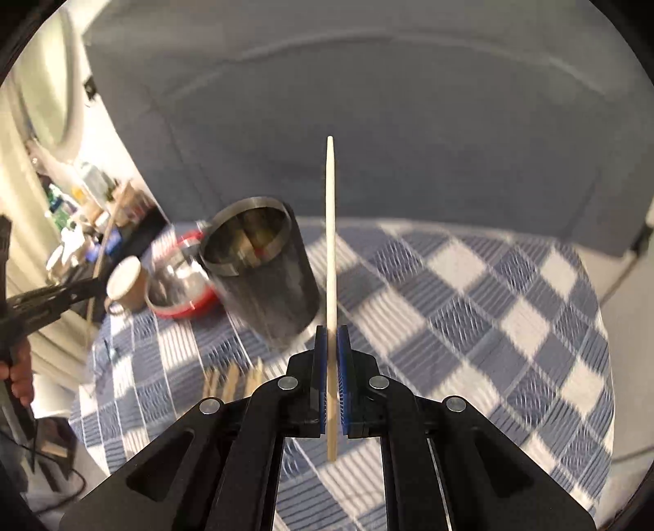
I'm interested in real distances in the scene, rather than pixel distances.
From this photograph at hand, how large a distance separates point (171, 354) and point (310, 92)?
0.44m

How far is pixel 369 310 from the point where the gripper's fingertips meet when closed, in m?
0.21

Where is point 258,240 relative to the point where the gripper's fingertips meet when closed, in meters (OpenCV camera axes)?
(-0.076, -0.071, 0.143)

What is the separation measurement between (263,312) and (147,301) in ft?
0.78

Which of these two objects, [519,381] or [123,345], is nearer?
[519,381]

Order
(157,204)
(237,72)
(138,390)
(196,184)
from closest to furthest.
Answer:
(237,72) < (138,390) < (196,184) < (157,204)

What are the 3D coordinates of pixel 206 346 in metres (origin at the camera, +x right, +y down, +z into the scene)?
(-0.180, 0.112, 0.337)

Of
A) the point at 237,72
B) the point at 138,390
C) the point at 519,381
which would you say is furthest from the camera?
the point at 138,390

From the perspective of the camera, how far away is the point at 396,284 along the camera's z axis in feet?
1.15

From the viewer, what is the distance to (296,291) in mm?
259

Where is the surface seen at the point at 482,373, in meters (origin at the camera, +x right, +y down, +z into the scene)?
(0.193, 0.126, 0.247)

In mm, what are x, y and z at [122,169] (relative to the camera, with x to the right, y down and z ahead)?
(-529, -265, 451)

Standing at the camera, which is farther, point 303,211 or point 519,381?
point 303,211

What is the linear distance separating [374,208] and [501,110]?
0.26m

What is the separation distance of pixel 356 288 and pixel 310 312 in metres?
0.09

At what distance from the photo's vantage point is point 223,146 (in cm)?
36.5

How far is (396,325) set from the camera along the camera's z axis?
1.027 feet

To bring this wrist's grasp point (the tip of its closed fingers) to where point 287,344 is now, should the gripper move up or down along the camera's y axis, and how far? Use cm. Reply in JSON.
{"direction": "down", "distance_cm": 5.8}

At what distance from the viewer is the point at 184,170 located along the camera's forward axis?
423mm

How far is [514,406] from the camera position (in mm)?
208

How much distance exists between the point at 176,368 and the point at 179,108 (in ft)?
1.40

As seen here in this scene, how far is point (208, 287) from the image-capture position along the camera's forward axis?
0.33 meters

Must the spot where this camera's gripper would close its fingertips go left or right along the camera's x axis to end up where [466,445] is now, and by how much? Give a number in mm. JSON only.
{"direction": "right", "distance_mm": 35}

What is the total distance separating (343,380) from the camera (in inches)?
3.21

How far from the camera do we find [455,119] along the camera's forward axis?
24.7 centimetres

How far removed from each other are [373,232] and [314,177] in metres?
0.14
